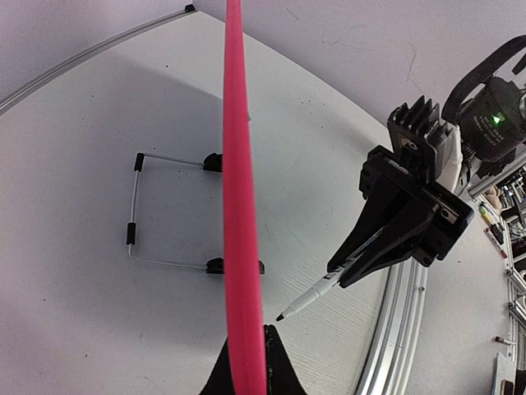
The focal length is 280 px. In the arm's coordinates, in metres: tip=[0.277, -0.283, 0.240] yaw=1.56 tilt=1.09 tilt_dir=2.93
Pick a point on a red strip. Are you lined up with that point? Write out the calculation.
Red strip: pixel (242, 265)
Spot straight below the gripper: (183, 350)
Gap right in the image ~ -0.021 m, after correcting for the viewing angle (in raw pixels, the point is right of the landing spot)
Gap up in the image ~ 0.009 m
Image right, in the arm's axes = (cos(yaw), sin(yaw)) = (cos(1.56), sin(1.56)) = (0.011, 1.000)
Image up, in the arm's axes = (-sin(yaw), cos(yaw)) = (-1.000, 0.011)
Move = gap right * image right + gap up * image up = -0.021 * (0.011, 1.000) + 0.009 * (-1.000, 0.011) = (-0.009, -0.021) m
Goal = tip + move = (0.277, -0.283) + (-0.009, -0.021) = (0.268, -0.304) m
Length of the move = sqrt((-0.009)**2 + (-0.021)**2) = 0.023 m
Lined up (within 0.02 m)? 0.023 >= 0.02, so no
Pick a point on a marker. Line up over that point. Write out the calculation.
Marker: pixel (331, 279)
Spot straight below the gripper: (183, 350)
Gap right in the image ~ 0.077 m
Gap up in the image ~ 0.044 m
Image right, in the arm's axes = (cos(yaw), sin(yaw)) = (cos(1.56), sin(1.56)) = (0.011, 1.000)
Image up, in the arm's axes = (-sin(yaw), cos(yaw)) = (-1.000, 0.011)
Move = gap right * image right + gap up * image up = 0.077 * (0.011, 1.000) + 0.044 * (-1.000, 0.011) = (-0.043, 0.077) m
Goal = tip + move = (0.277, -0.283) + (-0.043, 0.077) = (0.234, -0.206) m
Length of the move = sqrt((-0.043)**2 + 0.077**2) = 0.088 m
Lined up to begin with (within 0.02 m)? 0.088 >= 0.02, so no
